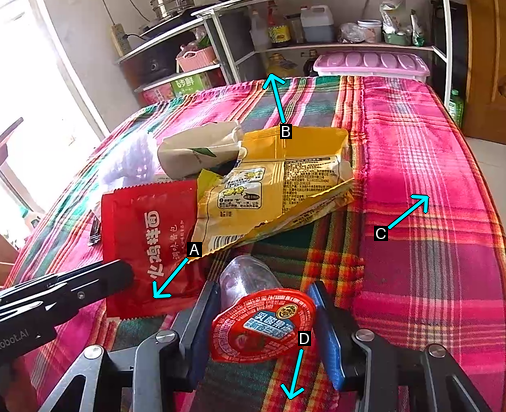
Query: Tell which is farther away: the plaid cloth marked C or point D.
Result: The plaid cloth marked C.
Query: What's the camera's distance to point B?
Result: About 1376 mm.
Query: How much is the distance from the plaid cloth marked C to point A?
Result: About 198 mm.
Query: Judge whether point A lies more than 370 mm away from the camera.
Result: Nope.
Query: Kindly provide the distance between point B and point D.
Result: About 1562 mm.
